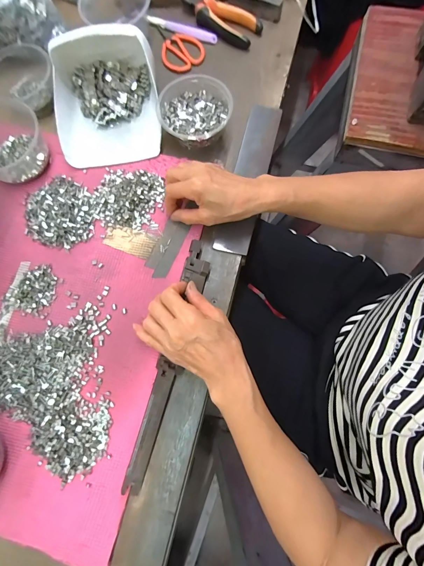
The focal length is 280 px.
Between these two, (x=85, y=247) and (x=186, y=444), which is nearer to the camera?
(x=186, y=444)

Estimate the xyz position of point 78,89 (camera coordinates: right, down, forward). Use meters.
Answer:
(-0.215, -0.311, 0.445)

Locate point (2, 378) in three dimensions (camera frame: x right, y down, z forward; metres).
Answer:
(-0.266, 0.121, 0.351)

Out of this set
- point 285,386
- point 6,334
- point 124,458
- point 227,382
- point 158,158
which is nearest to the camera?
point 227,382

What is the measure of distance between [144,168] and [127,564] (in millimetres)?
505

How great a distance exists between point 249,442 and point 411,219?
0.321 metres

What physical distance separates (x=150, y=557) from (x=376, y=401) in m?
0.308

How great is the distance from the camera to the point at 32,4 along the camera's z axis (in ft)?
1.447

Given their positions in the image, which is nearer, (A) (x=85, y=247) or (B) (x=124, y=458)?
(B) (x=124, y=458)

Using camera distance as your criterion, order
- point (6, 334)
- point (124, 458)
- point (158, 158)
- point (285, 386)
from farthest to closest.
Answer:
point (285, 386) > point (158, 158) > point (6, 334) > point (124, 458)

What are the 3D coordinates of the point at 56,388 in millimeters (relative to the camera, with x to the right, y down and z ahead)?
(-194, 132, 347)

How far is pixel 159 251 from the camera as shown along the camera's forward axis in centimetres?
39.1

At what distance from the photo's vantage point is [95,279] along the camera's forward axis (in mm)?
384

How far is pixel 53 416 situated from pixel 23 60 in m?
0.582

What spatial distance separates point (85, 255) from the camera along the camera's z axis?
39.4 cm

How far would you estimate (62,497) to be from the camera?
1.060ft

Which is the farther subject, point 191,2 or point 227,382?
point 191,2

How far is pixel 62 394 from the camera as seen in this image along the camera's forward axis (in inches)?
13.60

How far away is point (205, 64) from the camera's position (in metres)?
0.468

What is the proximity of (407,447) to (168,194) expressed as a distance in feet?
1.138

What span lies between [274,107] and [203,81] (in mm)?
120

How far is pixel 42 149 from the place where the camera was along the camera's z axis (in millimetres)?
425

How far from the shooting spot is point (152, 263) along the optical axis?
15.23 inches
